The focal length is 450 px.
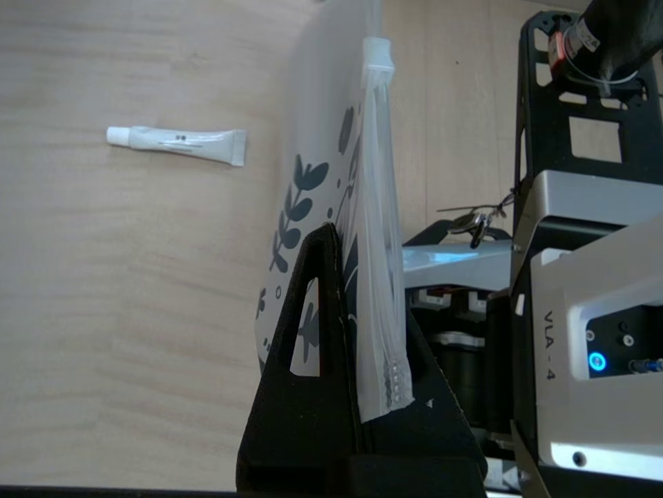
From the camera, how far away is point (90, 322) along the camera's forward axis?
21.0cm

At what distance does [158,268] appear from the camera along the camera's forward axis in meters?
0.225

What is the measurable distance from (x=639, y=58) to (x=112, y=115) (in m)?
0.500

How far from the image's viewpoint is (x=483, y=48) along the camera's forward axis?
1.313 metres

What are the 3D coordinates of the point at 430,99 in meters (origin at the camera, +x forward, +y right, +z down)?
(1.213, 0.256, -0.393)

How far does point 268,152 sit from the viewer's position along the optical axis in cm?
25.8

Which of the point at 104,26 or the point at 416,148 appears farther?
the point at 416,148

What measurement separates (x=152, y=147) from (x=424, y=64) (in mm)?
1150

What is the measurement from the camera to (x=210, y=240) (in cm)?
23.5

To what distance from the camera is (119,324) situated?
213mm

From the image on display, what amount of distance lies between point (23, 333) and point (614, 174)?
1.755 ft

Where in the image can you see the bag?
(333,167)

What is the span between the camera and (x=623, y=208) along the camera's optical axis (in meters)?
0.473

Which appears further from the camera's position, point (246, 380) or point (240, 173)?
point (240, 173)

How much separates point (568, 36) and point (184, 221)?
480 mm

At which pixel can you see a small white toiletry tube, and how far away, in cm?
(177, 141), 24.2 cm

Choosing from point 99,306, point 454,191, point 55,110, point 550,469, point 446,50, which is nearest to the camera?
point 99,306

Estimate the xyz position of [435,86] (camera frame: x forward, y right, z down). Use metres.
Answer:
(1.229, 0.272, -0.431)

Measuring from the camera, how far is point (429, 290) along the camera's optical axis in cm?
87.1
